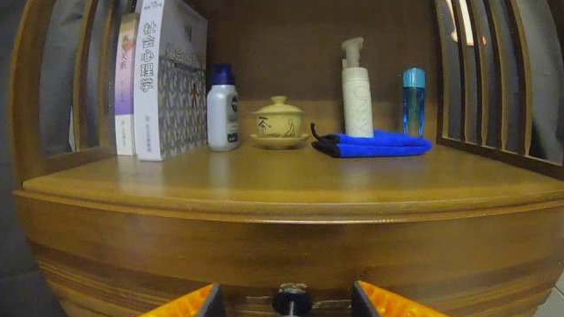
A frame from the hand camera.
In camera coordinates, point <181, 229> has a depth of 17.4 cm.
From the camera's viewpoint, the closer of point <79, 101> and point <350, 280> is point <350, 280>.
In terms of distance to the camera, between point <235, 189> and point <418, 108> the larger belongs to point <418, 108>.
The picture puts point <270, 110> at a depth of 39.3 cm.
Point <516, 114> is at a depth of 26.2 cm.
